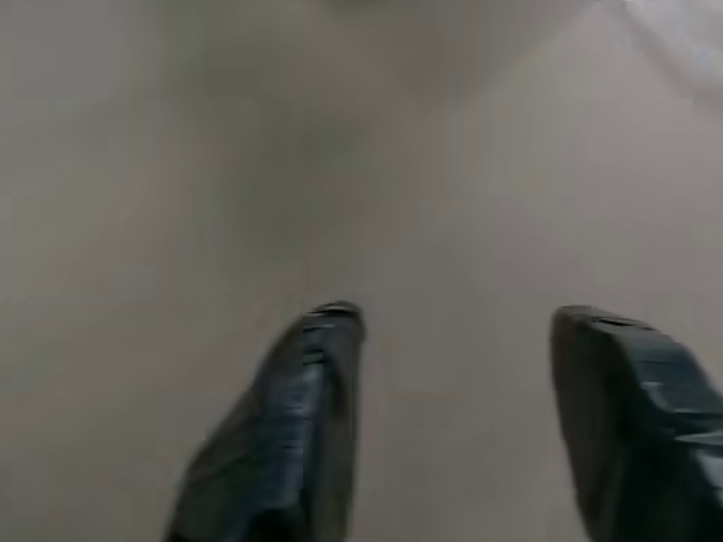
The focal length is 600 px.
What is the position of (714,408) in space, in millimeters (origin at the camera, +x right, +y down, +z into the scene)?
(38, 15, 62)

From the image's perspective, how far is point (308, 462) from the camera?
0.203ft

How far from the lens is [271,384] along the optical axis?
0.070 meters

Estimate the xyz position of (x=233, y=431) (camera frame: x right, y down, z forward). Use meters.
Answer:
(-0.014, 0.017, 0.065)

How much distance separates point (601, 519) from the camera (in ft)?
0.232

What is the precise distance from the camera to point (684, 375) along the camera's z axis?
6.6cm

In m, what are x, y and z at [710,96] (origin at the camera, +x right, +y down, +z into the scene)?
(0.122, -0.061, 0.201)

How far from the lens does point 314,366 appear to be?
0.072m

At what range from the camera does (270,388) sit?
69 millimetres

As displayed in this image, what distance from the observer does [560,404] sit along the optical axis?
89 millimetres

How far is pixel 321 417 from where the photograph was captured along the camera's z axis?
0.068 metres

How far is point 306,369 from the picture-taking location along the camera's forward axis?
0.072 m
